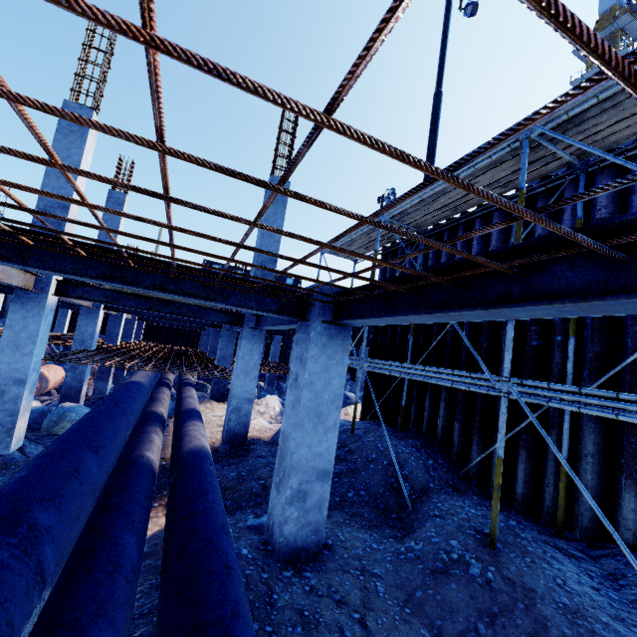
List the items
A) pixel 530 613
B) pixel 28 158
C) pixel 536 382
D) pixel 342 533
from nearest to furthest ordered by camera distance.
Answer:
pixel 28 158 < pixel 530 613 < pixel 536 382 < pixel 342 533

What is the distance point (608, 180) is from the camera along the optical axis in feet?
17.4

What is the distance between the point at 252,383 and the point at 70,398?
24.3 ft

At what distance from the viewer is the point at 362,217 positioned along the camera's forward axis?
4.74 feet

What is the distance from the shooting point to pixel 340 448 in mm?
7609

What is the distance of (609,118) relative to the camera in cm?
461

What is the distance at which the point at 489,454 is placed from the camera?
649cm

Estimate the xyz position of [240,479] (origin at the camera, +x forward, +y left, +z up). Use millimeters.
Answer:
(7043, 1728, -3554)

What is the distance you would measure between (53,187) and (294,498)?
8.41 meters

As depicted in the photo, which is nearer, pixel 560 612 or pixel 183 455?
pixel 560 612

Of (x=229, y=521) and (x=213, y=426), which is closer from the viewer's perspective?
(x=229, y=521)

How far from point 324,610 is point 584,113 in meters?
7.14

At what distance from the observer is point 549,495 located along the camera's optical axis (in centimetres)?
525

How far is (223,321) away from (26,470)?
6.46 m

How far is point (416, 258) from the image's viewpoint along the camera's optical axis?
978 centimetres

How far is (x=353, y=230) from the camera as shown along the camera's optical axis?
1.67 m

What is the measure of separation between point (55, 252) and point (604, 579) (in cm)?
748

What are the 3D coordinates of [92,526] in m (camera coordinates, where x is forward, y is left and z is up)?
(2.98, 2.12, -1.94)

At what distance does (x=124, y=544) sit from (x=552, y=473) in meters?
6.13

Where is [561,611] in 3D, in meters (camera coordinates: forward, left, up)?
(3.37, -2.57, -3.10)

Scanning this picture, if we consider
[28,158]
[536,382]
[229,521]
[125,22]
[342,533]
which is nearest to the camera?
[125,22]

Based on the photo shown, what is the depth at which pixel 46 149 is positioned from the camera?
4.34ft

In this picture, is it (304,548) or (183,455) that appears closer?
(304,548)
